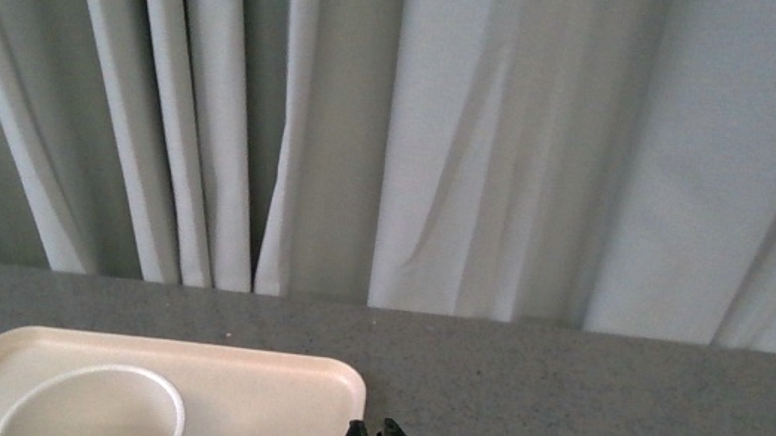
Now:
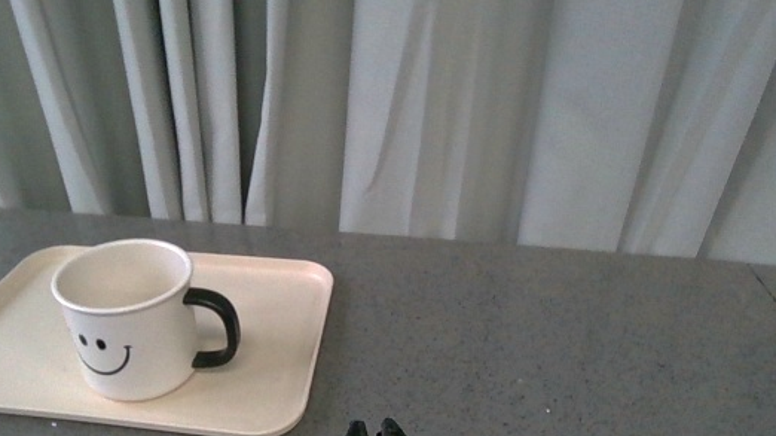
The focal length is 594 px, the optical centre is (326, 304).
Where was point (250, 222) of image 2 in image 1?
[261, 290]
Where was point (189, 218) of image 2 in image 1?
[188, 282]
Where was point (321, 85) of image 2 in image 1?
[354, 136]
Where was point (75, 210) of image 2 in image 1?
[53, 267]
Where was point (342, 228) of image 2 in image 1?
[372, 303]
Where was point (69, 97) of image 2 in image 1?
[41, 140]
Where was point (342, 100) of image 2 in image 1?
[379, 154]
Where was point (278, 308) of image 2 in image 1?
[297, 427]
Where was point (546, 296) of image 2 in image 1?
[631, 412]
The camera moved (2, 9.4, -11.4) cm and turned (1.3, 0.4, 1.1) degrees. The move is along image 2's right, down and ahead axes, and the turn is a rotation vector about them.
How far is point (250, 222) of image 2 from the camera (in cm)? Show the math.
Match in image 1: (261, 290)
Lens distortion: small
Without the rotation = (261, 290) rotated by (-1.3, -0.4, -1.1) degrees = (257, 305)
Disparity in y = 305 − 222 = 83 px
Pixels from centre = 305 − 304 = 1 px
Depth = (focal length × move down − pixels from centre × move ahead) ÷ disparity = (594 × 9.4 − 1 × (-11.4)) ÷ 83 = (5583.6 − (-11.4)) ÷ 83 = 5595 ÷ 83 = 67.4 cm
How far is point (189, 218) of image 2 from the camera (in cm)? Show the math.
Match in image 1: (188, 282)
Lens distortion: small
Without the rotation = (188, 282) rotated by (-1.3, -0.4, -1.1) degrees = (183, 298)
Disparity in y = 298 − 218 = 80 px
Pixels from centre = 298 − 304 = -6 px
Depth = (focal length × move down − pixels from centre × move ahead) ÷ disparity = (594 × 9.4 − (-6) × (-11.4)) ÷ 80 = (5583.6 − 68.4) ÷ 80 = 5515.2 ÷ 80 = 68.9 cm
